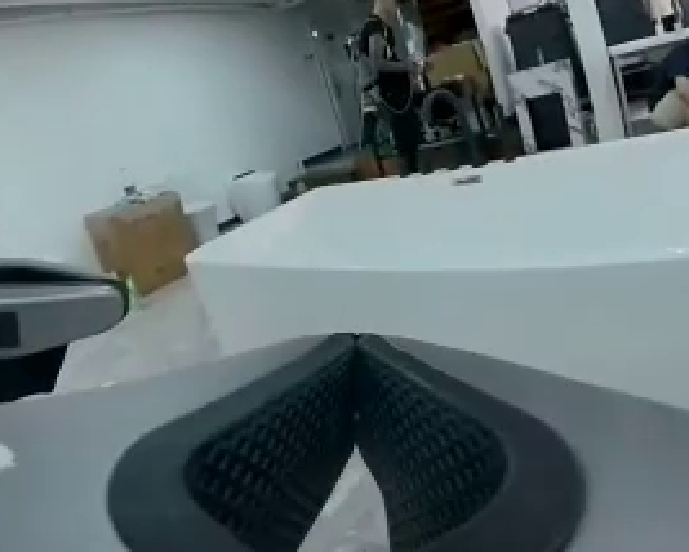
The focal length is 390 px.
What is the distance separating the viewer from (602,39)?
221.1 centimetres

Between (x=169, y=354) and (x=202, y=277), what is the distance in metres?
0.896

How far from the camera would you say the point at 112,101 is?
3.031 metres

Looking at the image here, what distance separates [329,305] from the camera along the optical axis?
34.14 inches

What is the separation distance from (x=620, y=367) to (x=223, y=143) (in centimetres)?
414.5

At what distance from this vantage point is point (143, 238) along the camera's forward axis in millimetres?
2720

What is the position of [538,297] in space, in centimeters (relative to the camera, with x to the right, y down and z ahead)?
(28.9, 4.5, 57.4)

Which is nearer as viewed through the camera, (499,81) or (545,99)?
(545,99)

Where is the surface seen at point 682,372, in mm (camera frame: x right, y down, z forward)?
(493, 184, 502)

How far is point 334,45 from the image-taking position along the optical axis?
16.090 feet

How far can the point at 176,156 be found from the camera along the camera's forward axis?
3610 mm

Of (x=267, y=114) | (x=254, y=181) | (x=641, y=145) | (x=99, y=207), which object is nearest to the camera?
(x=641, y=145)

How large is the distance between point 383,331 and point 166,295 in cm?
230.5

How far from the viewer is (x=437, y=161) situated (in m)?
3.364

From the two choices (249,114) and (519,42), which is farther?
(249,114)

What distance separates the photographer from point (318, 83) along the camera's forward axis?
16.236ft

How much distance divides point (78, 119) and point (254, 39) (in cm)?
233.1

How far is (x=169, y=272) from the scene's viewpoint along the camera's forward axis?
2.936 metres

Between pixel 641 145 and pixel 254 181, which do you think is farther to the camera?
pixel 254 181

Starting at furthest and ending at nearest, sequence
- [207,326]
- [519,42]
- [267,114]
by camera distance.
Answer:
[267,114], [519,42], [207,326]

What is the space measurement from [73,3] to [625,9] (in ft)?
15.592

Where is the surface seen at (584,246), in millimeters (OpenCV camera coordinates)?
(366, -26, 553)

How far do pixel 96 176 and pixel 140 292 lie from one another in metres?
1.202
